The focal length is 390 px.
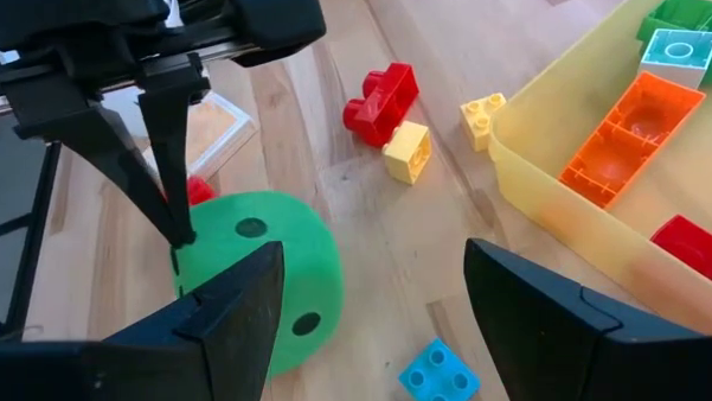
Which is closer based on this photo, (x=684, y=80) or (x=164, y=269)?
(x=684, y=80)

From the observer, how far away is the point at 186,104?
0.16 metres

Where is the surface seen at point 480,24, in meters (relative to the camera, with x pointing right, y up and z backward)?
(0.114, 0.162, -0.355)

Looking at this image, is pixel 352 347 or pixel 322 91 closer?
pixel 352 347

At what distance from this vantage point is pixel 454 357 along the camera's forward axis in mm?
210

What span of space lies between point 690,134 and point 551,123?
85 millimetres

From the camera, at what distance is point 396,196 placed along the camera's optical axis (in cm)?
29.0

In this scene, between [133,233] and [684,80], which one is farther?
[133,233]

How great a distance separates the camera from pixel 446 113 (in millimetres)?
316

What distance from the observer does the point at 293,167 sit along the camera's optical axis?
327 millimetres

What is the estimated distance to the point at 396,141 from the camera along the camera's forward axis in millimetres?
274

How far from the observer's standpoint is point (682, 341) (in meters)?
0.05

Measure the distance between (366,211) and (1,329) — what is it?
0.33 metres

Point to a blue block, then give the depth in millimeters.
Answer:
[438, 376], 208 millimeters

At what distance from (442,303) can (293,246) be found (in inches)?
4.24

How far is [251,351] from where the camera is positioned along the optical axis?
78 millimetres

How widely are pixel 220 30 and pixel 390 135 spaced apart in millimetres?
170

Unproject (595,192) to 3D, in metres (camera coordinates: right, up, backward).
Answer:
(0.139, 0.005, -0.227)
